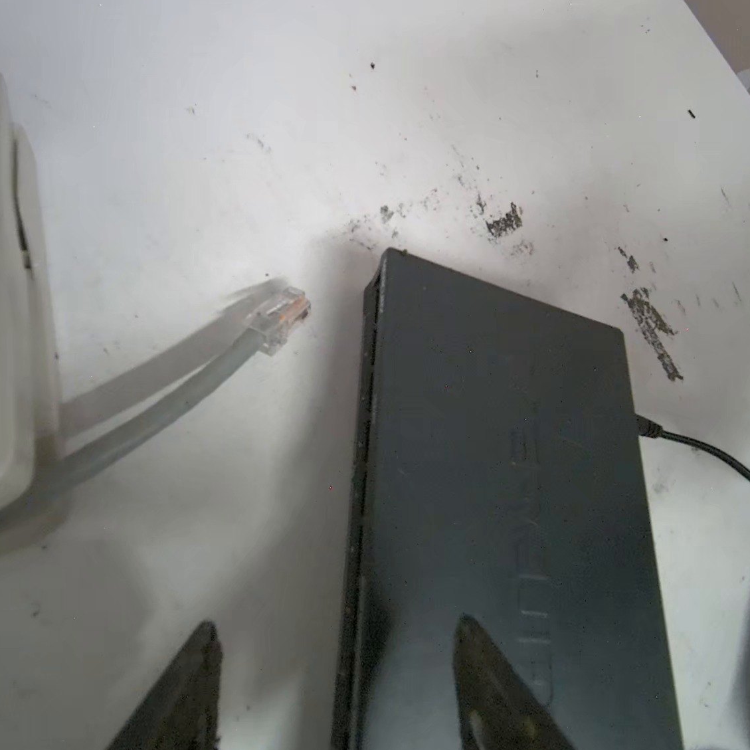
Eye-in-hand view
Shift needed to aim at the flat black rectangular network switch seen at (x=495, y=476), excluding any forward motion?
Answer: 48 mm right, 6 mm up
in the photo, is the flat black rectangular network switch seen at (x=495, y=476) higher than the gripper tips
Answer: yes
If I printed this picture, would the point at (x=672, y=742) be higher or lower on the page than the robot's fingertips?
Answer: lower
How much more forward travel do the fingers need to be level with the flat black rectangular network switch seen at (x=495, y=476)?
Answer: 44 mm
